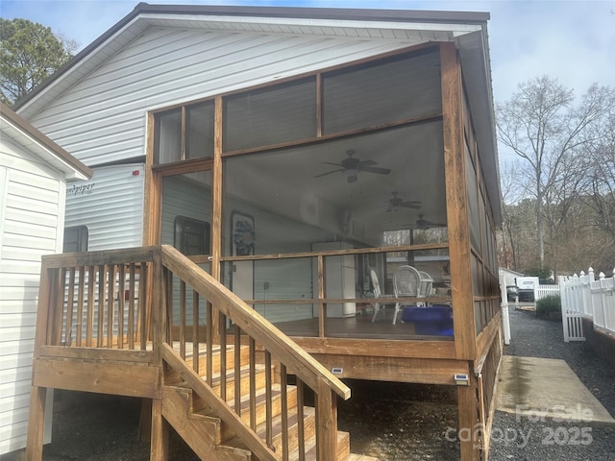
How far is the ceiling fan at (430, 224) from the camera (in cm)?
398.6
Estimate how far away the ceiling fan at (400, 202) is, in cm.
435.2
